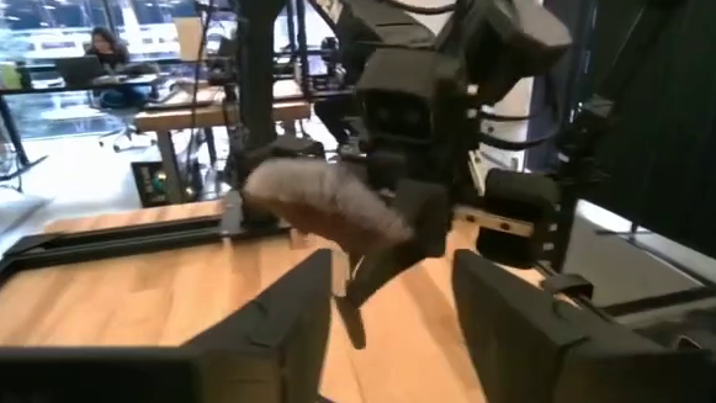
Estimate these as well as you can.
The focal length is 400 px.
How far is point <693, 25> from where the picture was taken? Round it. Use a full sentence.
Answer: The distance between the lens and point <693, 25> is 1.8 metres.
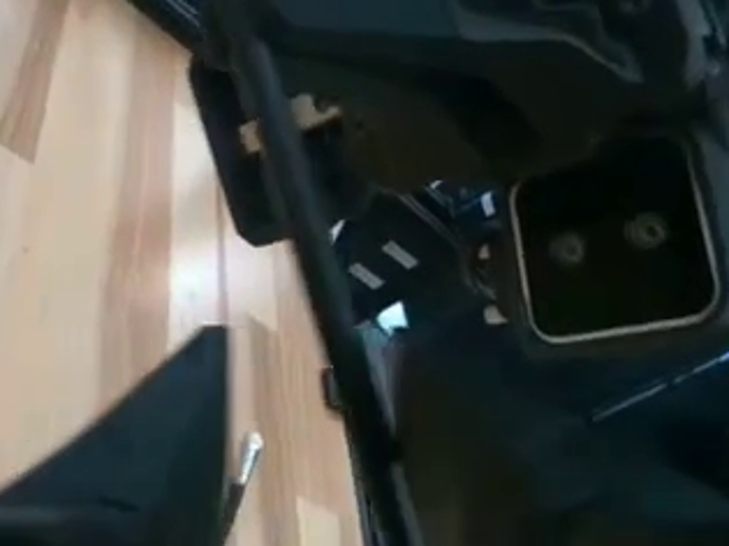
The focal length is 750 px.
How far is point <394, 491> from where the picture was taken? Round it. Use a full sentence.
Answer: The distance between the lens and point <394, 491> is 0.1 metres.
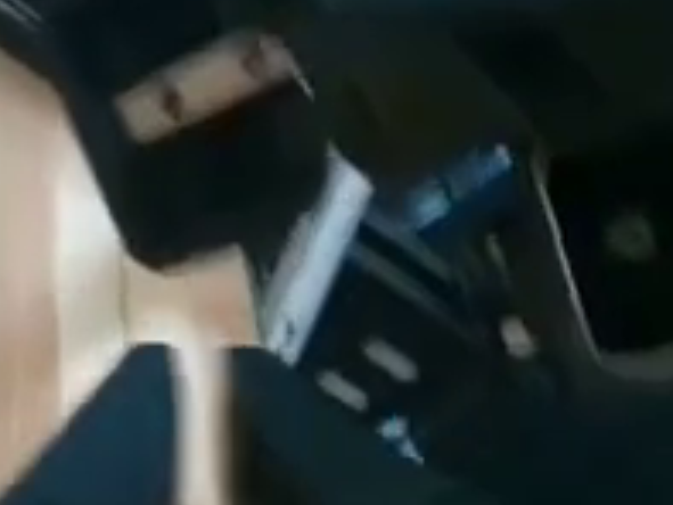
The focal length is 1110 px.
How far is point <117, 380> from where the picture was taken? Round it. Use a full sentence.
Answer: The distance between the lens and point <117, 380> is 0.1 metres.
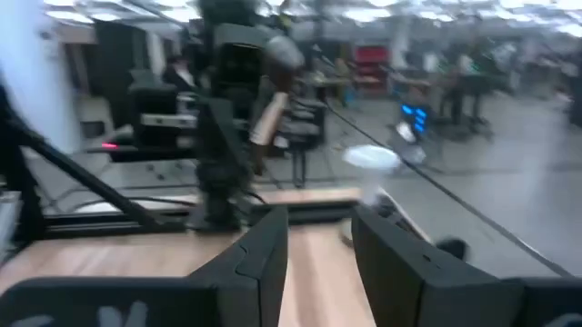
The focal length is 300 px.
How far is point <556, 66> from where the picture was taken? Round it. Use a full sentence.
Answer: The distance between the lens and point <556, 66> is 4.0 metres.
